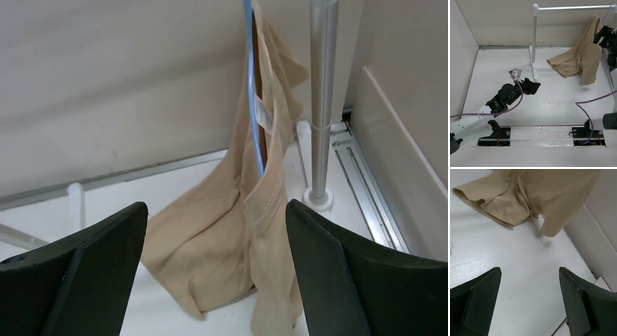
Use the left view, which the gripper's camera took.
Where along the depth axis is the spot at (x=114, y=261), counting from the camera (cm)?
10.6 cm
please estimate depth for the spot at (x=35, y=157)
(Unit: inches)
24.3 in
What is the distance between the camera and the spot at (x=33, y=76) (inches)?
18.0 in
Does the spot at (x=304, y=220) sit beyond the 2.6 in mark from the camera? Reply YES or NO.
YES
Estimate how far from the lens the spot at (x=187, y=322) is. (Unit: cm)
49.3 cm
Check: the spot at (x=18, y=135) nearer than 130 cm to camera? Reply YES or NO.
YES
